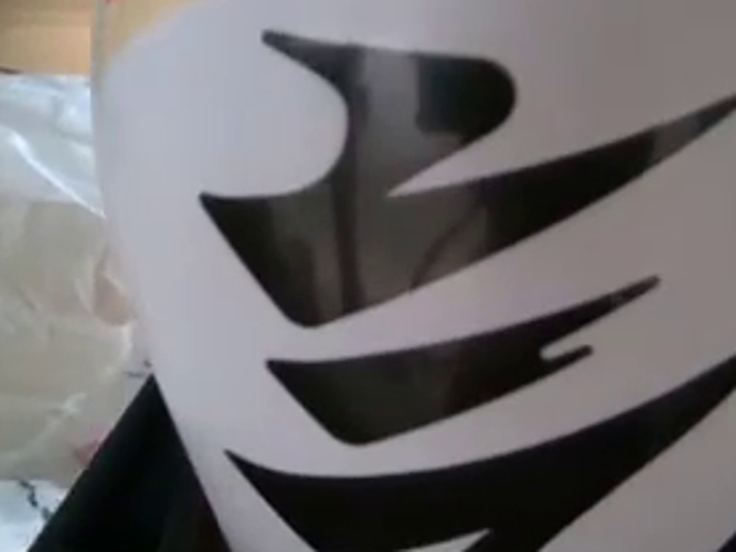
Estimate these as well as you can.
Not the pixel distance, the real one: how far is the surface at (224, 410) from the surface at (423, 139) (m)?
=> 0.030m
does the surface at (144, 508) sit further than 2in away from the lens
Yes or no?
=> yes
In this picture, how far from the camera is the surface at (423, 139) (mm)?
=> Close to 57mm.
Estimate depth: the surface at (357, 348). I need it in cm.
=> Close to 6.4cm.
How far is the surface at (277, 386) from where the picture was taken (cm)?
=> The depth is 6.8cm.
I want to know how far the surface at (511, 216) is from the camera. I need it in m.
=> Looks like 0.058m.
